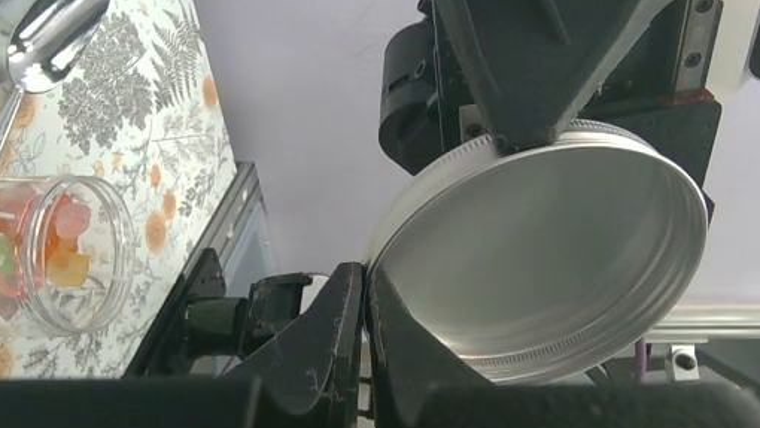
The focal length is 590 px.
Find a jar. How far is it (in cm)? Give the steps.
Location: (6, 258)
Edges: (17, 181), (17, 334)
Span in pixels = 334 - 181 = 153 px
True span ~ 8.1 cm
Depth = focal length * true span / span in pixels = 590 * 8.1 / 153 = 31.2 cm
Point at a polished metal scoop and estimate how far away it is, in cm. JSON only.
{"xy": [36, 35], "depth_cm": 35.4}
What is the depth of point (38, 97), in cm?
41.2
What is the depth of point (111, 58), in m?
0.504
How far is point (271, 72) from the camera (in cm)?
75.7
